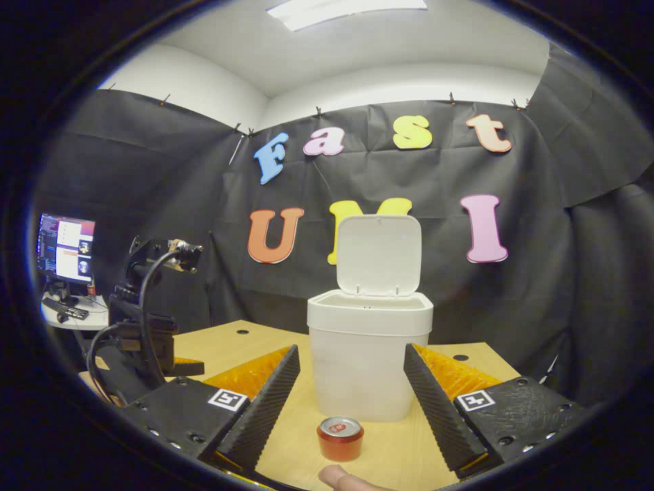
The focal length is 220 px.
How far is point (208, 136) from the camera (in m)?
0.981
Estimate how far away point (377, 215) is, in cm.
49.1
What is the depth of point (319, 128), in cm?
108.5
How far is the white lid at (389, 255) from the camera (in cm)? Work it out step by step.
Real size ≈ 19.3 cm
Opposite edges: (337, 255), (421, 255)
Size in pixels = 421 - 337 = 84 px
Depth = focal length · real size / size in pixels = 220 · 19.3 / 84 = 50.5 cm
